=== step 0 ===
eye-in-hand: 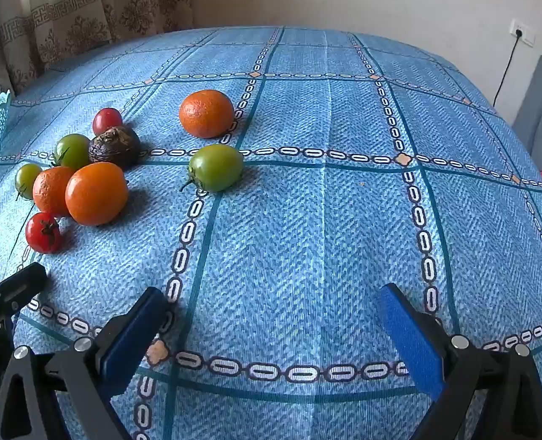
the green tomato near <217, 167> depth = 0.135 metres
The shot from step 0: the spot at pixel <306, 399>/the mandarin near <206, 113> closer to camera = the spot at pixel <306, 399>
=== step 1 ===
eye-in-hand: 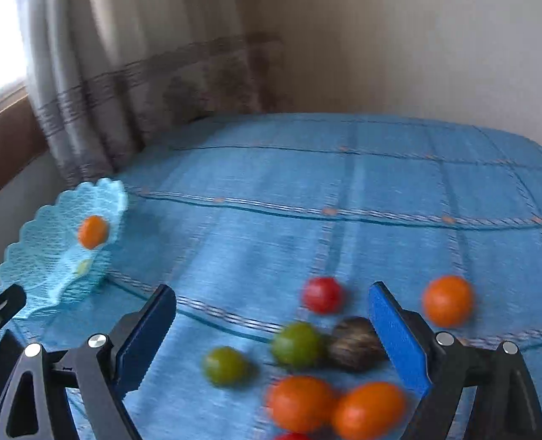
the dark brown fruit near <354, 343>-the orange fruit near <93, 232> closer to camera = the dark brown fruit
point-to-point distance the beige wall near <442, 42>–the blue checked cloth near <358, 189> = 0.940 metres
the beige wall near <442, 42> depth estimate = 0.660 metres
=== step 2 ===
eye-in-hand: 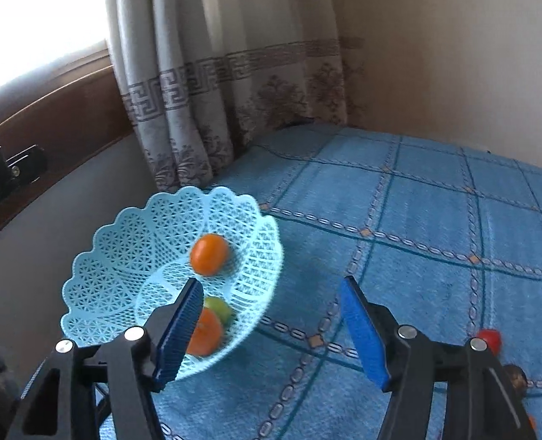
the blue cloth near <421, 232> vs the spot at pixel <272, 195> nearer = the blue cloth near <421, 232>
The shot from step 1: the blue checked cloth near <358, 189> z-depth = 0.279 metres
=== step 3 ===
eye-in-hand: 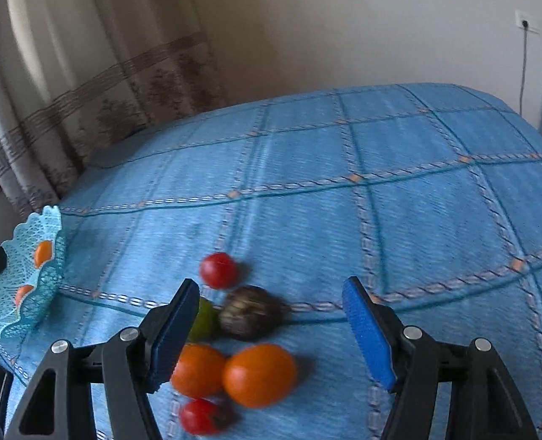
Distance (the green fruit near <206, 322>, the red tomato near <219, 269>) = 0.043 metres
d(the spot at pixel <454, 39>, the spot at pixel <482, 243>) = 1.112 metres
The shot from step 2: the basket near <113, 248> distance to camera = 0.257 metres
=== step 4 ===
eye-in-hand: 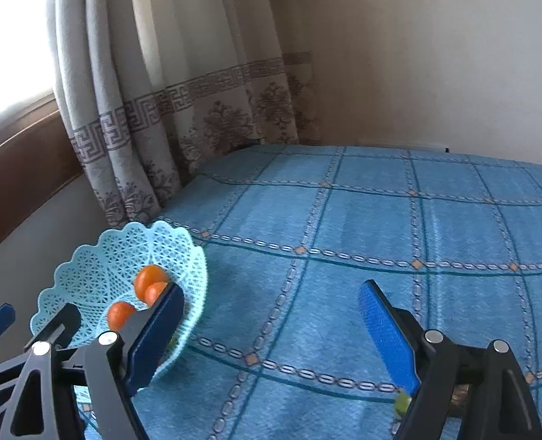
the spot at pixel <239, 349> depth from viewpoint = 0.204 metres
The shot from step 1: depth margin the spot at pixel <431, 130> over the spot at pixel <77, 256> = 0.106 metres
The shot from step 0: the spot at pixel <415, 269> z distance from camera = 0.115 metres
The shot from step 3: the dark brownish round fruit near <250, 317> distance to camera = 0.155 metres
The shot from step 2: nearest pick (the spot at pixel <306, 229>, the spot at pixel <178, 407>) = the spot at pixel <178, 407>
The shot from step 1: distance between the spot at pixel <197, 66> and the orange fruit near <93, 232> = 0.475 metres
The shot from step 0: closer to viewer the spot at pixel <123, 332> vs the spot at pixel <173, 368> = the spot at pixel <123, 332>
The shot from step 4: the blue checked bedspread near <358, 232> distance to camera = 0.288 metres
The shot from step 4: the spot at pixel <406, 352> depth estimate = 0.067 metres
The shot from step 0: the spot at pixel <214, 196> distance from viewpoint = 0.149 metres
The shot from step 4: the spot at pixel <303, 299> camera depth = 0.235 metres
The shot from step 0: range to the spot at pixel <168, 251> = 0.127 metres
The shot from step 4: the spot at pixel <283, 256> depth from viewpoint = 0.282 metres
